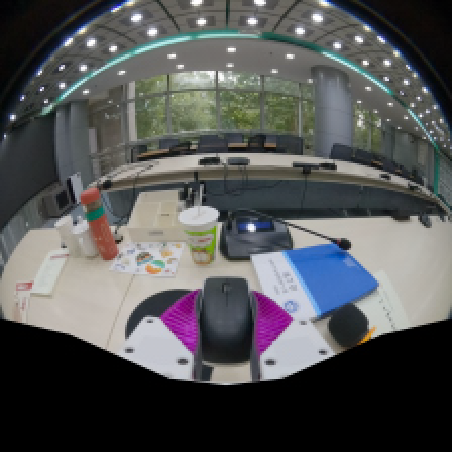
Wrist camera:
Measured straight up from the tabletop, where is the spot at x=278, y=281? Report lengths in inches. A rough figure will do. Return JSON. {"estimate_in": 1}
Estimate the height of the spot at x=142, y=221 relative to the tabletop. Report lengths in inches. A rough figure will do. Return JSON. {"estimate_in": 2}
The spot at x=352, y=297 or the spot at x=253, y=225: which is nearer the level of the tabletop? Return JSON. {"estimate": "spot at x=352, y=297"}
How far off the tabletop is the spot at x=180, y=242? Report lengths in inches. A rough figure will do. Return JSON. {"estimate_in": 0}
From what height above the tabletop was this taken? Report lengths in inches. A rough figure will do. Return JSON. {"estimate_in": 12}
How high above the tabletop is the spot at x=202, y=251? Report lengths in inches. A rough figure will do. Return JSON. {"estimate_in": 2}
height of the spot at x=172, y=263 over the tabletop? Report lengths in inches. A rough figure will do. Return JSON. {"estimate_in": 0}
